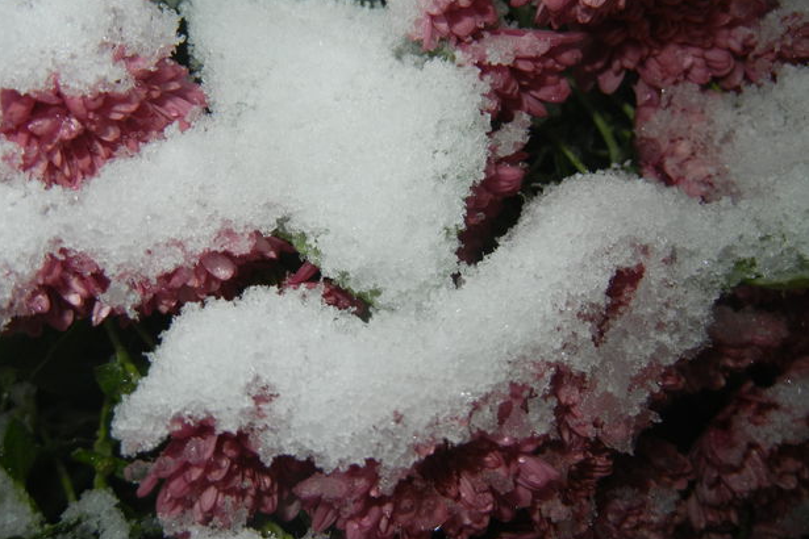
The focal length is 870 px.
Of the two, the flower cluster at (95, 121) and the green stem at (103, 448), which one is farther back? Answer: The green stem is deeper.
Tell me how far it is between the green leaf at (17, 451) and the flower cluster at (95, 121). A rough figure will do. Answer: Roughly 4 inches in a straight line.
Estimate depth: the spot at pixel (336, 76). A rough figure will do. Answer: The spot at pixel (336, 76) sits about 8 inches away.
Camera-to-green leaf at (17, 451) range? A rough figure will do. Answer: The green leaf at (17, 451) sits about 8 inches away.
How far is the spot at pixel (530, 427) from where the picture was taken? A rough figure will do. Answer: It's 7 inches away.
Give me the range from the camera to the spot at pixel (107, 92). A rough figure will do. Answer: The camera is 7 inches from the spot at pixel (107, 92).
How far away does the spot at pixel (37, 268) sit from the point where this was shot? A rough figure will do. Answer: Approximately 7 inches.
